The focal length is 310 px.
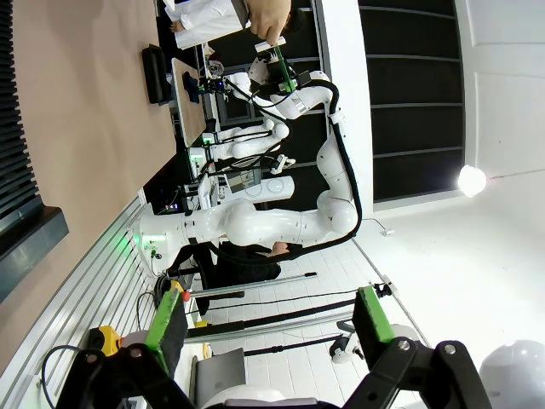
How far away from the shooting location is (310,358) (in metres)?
2.939

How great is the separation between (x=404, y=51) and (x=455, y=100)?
1.481m

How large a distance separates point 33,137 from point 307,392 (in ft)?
9.711

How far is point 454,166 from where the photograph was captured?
558.5 cm

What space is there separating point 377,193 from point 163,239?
5.222m

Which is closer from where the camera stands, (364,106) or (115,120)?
(115,120)

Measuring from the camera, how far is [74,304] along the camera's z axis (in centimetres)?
51.4

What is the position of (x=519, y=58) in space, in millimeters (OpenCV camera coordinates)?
(3883, -2370, 3267)

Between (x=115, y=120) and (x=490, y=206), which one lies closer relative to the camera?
(x=115, y=120)

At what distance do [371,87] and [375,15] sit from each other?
4.318 feet

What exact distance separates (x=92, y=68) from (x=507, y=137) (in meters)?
5.833

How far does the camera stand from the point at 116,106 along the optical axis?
55.3 cm

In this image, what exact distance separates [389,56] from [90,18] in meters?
5.368

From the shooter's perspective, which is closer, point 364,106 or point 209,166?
point 209,166

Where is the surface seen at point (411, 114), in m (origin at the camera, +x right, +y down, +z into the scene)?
(2.567, -1.737, 5.086)

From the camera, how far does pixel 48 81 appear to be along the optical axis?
30.7 cm

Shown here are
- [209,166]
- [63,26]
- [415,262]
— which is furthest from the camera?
[415,262]

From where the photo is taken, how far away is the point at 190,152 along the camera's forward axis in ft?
6.397

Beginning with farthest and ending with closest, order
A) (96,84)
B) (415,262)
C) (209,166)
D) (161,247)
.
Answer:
(415,262) > (209,166) > (161,247) > (96,84)

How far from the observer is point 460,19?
4.305 meters

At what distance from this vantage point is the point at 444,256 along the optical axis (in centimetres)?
400.0

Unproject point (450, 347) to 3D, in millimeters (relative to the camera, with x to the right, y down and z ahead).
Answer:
(71, 55, 99)

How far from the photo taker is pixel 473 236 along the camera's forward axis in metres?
4.249
